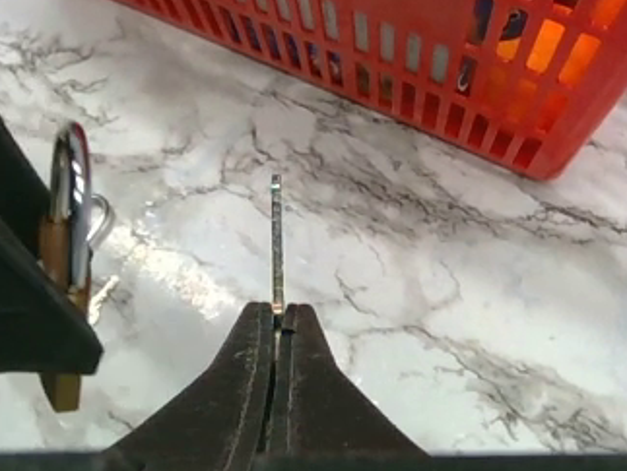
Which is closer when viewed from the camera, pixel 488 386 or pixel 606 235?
pixel 488 386

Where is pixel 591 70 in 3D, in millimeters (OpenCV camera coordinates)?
(116, -69, 315)

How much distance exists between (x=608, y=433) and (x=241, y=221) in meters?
0.23

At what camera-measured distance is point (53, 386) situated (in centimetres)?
26.9

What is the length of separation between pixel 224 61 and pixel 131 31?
0.234 feet

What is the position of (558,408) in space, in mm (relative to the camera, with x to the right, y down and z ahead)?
(127, 90, 397)

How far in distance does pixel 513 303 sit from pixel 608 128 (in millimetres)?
128

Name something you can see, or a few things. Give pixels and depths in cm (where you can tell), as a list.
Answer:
- red basket (464, 41): 34.5 cm
- key (276, 245)

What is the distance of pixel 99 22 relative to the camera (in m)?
0.52

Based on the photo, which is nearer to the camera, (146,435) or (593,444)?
(146,435)

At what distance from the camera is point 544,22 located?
0.31 m

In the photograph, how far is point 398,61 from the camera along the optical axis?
0.39 metres

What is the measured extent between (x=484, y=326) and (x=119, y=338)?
204mm

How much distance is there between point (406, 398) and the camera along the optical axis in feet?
1.33

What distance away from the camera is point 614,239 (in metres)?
0.43

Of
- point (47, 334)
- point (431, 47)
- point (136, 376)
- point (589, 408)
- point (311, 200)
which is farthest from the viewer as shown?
point (311, 200)

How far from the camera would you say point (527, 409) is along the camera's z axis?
39.8 cm

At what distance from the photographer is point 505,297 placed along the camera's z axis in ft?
1.39
